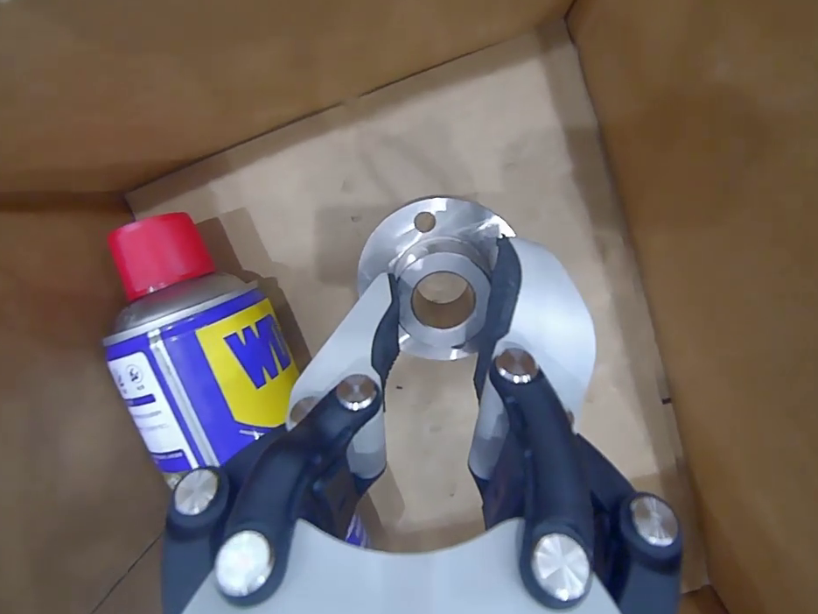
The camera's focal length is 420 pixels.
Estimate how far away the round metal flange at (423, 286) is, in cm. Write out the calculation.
True size ≈ 5.2 cm
Endpoints: (403, 351), (452, 197)
Size in pixels = sqrt((452 - 403)^2 + (351 - 197)^2) = 162 px
Depth = focal length * true size / size in pixels = 420 * 5.2 / 162 = 13.5 cm
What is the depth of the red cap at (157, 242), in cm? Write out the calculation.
True size ≈ 2.6 cm
Endpoints: (148, 217), (171, 283)
Size in pixels = sqrt((171 - 148)^2 + (283 - 217)^2) = 70 px
Depth = focal length * true size / size in pixels = 420 * 2.6 / 70 = 15.6 cm
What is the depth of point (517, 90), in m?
0.170
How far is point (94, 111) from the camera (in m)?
0.112
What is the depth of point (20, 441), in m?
0.126
